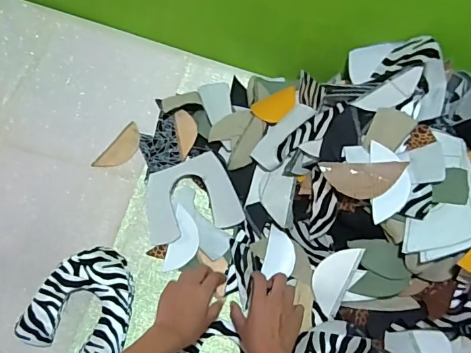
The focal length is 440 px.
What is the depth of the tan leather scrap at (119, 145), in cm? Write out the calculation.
Opposite edges: (135, 123), (93, 167)
Real size ≈ 10.4 cm
Size in the image = √((135 - 93)² + (167 - 123)²) = 61 px
Distance from the camera = focal length × real size / size in the image = 440 × 10.4 / 61 = 75.0 cm
